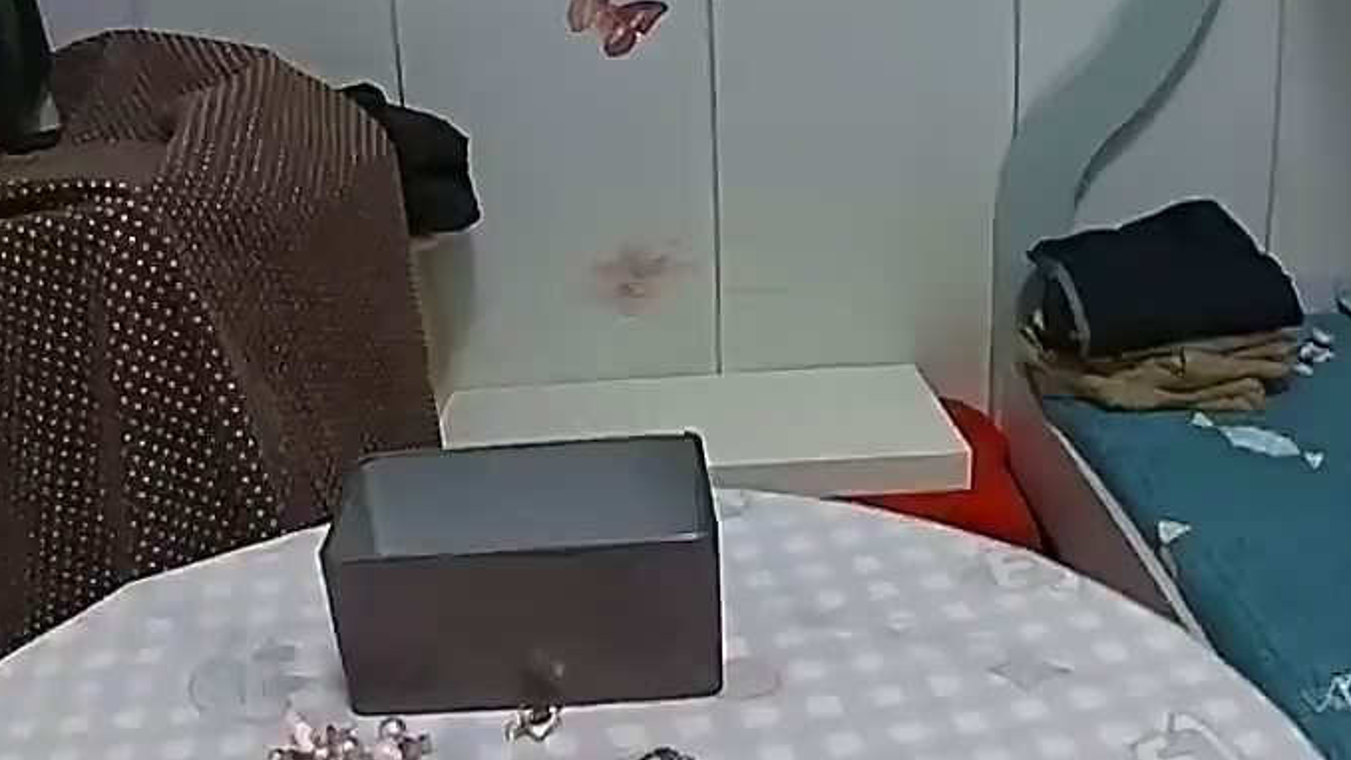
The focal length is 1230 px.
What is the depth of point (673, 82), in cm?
148.0
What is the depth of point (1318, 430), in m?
1.20
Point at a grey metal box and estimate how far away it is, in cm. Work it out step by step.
Pixel: (550, 570)
Edges: (328, 588), (718, 564)
Size in the image = sqrt((718 - 328)**2 + (588 - 564)**2) = 391 px
True size ~ 13.9 cm
Depth = focal length * true size / size in the image = 1230 * 13.9 / 391 = 43.7 cm
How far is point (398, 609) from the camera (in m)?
0.44
